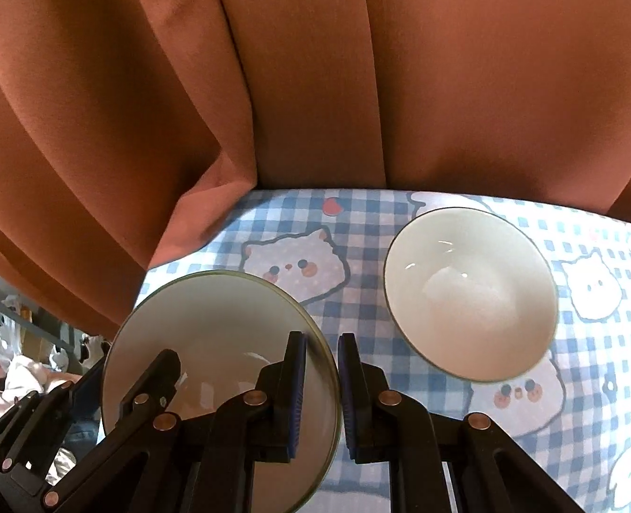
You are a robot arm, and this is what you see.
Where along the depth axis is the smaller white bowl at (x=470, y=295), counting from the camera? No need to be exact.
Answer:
20 cm.
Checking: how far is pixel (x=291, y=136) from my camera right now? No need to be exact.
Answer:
24 cm.
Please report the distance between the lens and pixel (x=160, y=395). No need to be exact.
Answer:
11 cm.
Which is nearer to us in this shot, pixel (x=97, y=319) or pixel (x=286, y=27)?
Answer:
Pixel (x=286, y=27).
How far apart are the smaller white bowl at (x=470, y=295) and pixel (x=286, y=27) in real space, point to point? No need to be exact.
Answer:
23 cm.
